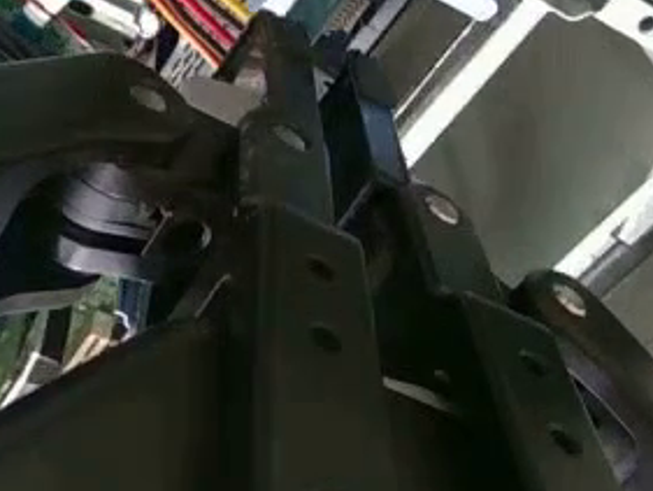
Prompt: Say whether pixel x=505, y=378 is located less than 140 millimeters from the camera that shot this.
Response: yes

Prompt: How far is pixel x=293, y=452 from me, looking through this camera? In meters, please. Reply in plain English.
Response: In camera coordinates, pixel x=293, y=452 has a depth of 0.070 meters.

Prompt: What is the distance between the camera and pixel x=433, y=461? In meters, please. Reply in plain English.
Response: The depth of pixel x=433, y=461 is 0.088 meters.

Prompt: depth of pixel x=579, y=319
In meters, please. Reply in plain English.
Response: The z-distance from the camera to pixel x=579, y=319 is 0.121 meters.

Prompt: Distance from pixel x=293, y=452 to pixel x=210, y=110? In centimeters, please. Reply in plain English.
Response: The Euclidean distance from pixel x=210, y=110 to pixel x=293, y=452 measures 6.4 centimeters.

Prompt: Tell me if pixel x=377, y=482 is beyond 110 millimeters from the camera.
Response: no

